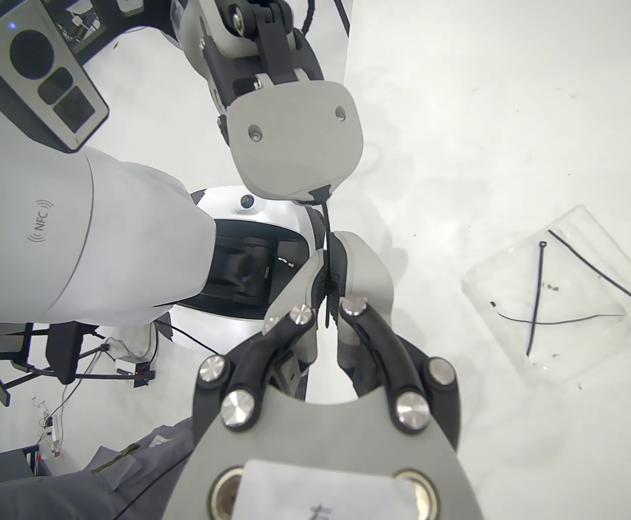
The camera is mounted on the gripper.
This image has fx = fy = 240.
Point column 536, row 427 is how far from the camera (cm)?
Point column 536, row 427 sits about 16.6cm away.
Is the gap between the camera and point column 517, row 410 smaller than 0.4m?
yes
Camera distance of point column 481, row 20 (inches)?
That's 9.8in.
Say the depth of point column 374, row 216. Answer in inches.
That's 10.0in.
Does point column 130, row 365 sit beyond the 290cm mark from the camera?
no
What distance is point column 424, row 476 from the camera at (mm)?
The camera is 47mm from point column 424, row 476.
